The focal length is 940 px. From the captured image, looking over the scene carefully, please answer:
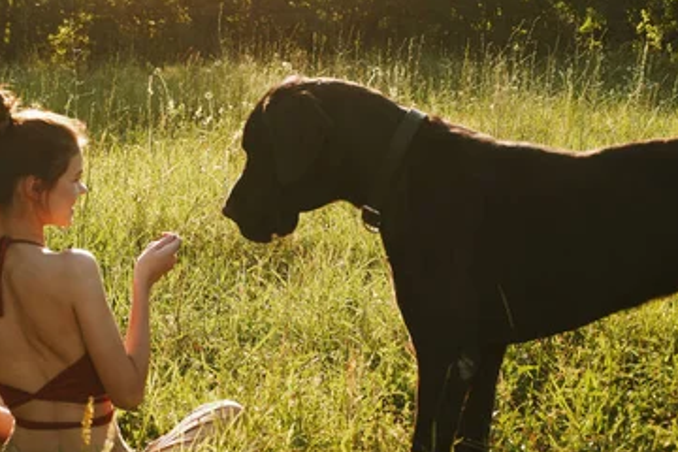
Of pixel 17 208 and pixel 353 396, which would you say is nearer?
pixel 17 208

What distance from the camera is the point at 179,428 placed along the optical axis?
11.1ft

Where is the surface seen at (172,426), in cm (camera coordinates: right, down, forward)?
(-67, 81, 374)

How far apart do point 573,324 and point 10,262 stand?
1.90 metres

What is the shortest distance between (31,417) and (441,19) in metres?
17.6

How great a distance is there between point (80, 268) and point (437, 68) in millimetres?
10487

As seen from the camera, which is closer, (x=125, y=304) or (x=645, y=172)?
(x=645, y=172)

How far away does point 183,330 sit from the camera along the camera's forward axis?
14.8 ft

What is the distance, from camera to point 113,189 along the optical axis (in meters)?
6.15

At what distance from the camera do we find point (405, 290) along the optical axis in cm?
319

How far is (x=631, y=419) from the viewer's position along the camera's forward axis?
3.70 meters

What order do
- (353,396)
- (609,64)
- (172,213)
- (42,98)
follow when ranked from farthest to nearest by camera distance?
(609,64)
(42,98)
(172,213)
(353,396)

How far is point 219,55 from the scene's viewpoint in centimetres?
1709

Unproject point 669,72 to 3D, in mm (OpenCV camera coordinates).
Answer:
(5019, -2326, 14529)

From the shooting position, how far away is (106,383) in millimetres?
2995

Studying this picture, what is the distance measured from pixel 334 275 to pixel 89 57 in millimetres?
14049

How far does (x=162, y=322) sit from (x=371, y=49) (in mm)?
12673

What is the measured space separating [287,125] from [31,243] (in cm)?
96

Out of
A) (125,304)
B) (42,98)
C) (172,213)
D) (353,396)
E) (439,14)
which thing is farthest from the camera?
(439,14)

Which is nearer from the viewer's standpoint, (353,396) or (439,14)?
(353,396)

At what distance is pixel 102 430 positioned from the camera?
3129mm

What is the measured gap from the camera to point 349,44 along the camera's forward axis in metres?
17.1

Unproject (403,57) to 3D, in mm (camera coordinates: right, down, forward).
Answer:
(1111, -2894, 16287)
